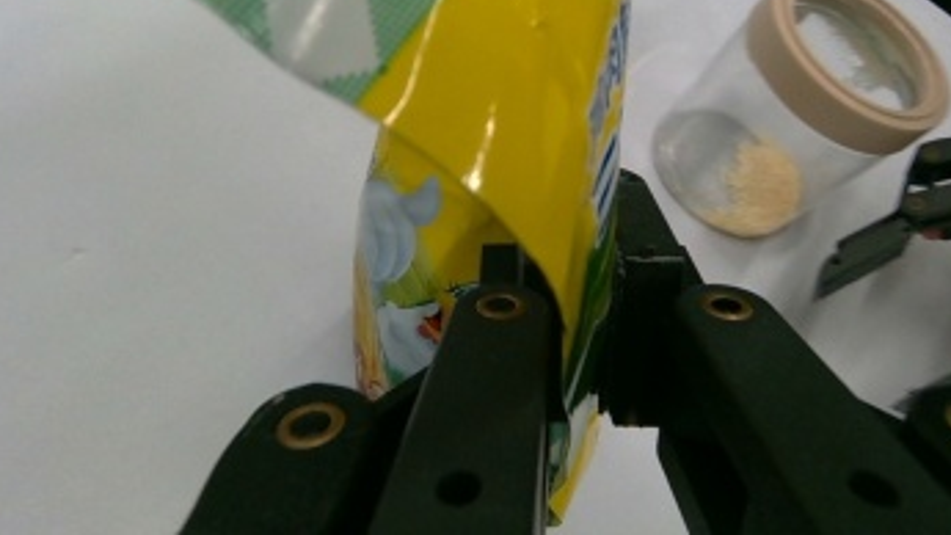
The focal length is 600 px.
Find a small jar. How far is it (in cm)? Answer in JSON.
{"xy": [817, 95], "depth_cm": 20.6}
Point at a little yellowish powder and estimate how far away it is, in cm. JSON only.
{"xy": [764, 186], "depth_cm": 24.8}
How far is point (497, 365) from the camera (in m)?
0.06
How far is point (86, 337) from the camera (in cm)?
18.1
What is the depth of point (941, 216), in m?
0.22
